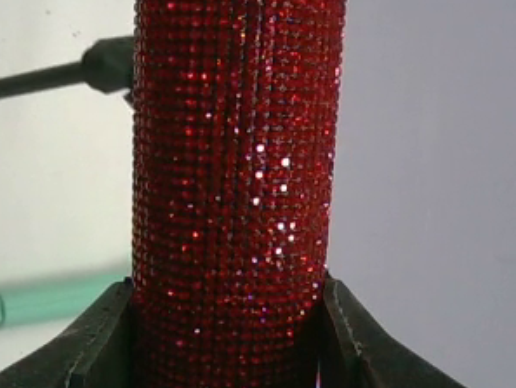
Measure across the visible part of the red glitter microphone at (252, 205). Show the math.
Real size ≈ 3.5 cm
Endpoints: (134, 204), (329, 206)
Size in pixels = √((329 - 134)² + (206 - 204)²) = 195 px
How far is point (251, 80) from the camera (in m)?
0.11
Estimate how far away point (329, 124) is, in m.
0.12
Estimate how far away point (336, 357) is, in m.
0.10
